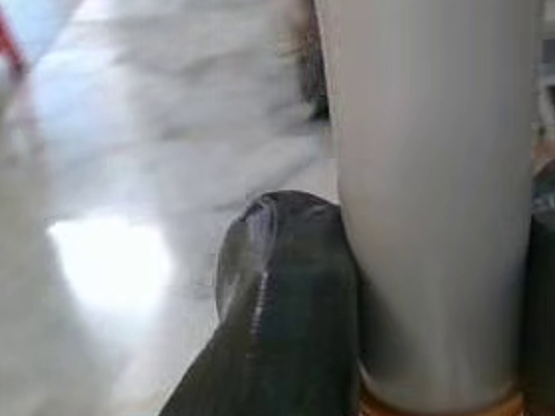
Question: Looking at this photo, what's the depth of the broom at <423, 111>?
1. 0.07 m
2. 0.03 m
3. 0.05 m
4. 0.02 m
Answer: 1. 0.07 m

Question: Point <333, 228> from point <446, 131>, distance, in m?
Answer: 0.02 m

Question: Does point <458, 72> lie beyond 0.1 m of the camera?
1. Yes
2. No
Answer: 2. No

Question: Checking: how far is point <524, 22> from point <534, 284>, in m?
Answer: 0.03 m

Question: What is the distance between the camera and point <492, 351>?
1. 0.09 m
2. 0.15 m
3. 0.25 m
Answer: 1. 0.09 m

Question: distance camera point <333, 228>
1. 0.33 m
2. 0.09 m
3. 0.17 m
Answer: 2. 0.09 m

Question: the camera and point <524, 22> more than 0.04 m apart?
1. Yes
2. No
Answer: 1. Yes

Question: How far away does point <441, 133> sit from the point where this was shot?
1. 0.15 m
2. 0.29 m
3. 0.07 m
Answer: 3. 0.07 m

